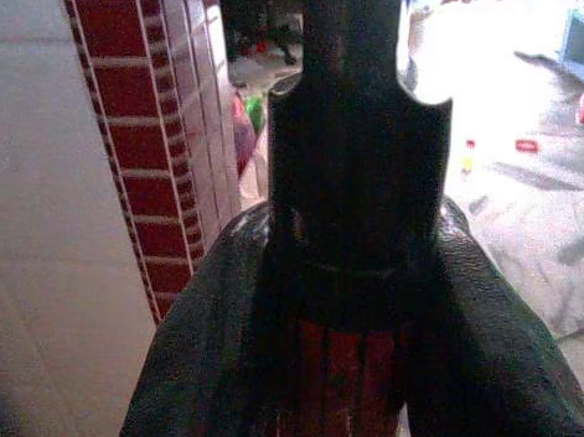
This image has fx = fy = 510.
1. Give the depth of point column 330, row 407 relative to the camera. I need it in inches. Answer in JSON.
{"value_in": 3.1}
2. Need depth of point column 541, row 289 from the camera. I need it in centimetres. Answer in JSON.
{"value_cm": 112.2}
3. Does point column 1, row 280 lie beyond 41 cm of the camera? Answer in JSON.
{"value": true}
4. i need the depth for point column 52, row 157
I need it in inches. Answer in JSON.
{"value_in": 17.7}
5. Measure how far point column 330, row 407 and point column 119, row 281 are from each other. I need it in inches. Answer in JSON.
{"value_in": 19.4}
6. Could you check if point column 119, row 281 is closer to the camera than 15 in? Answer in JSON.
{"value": false}
